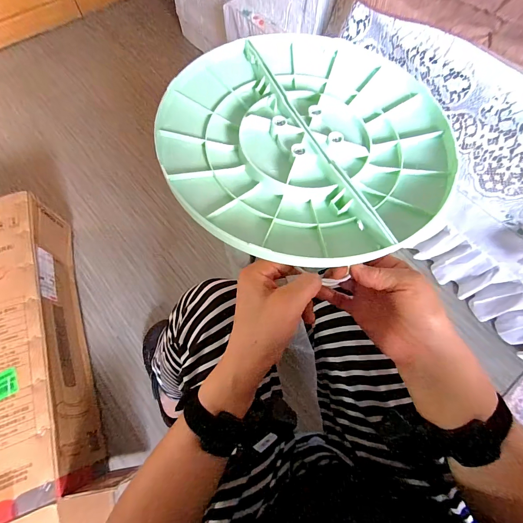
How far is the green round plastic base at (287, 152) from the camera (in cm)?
24.1
